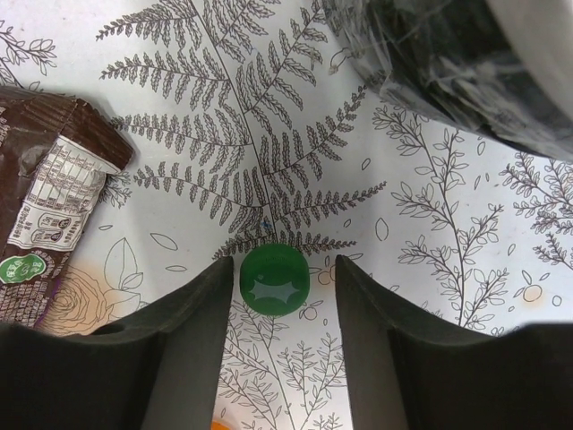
Teleop here, how wide is the green cap near <275, 277> so I can set the jaws?

28 mm

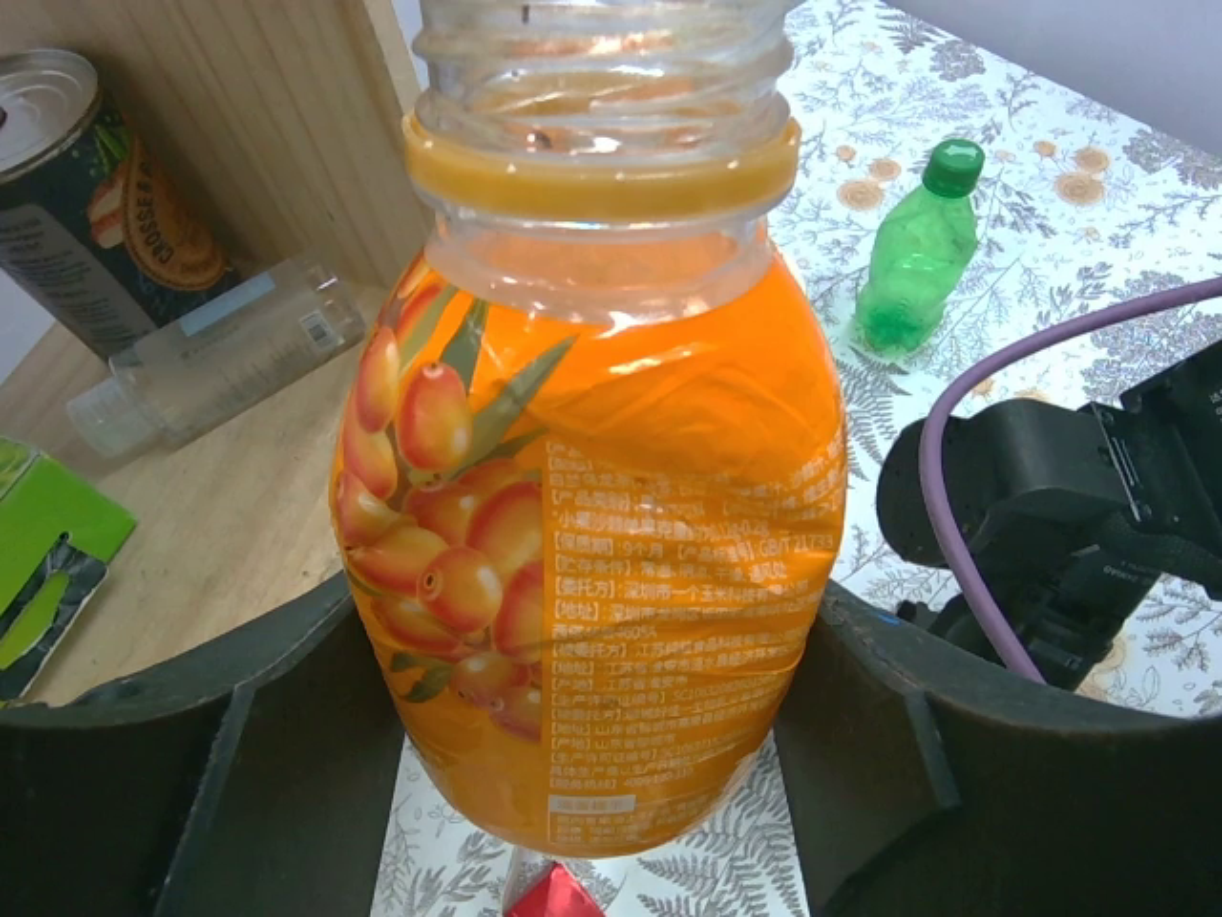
Teleop here, how wide is the dark green cap near <957, 161> so I can set the jaws?

30 mm

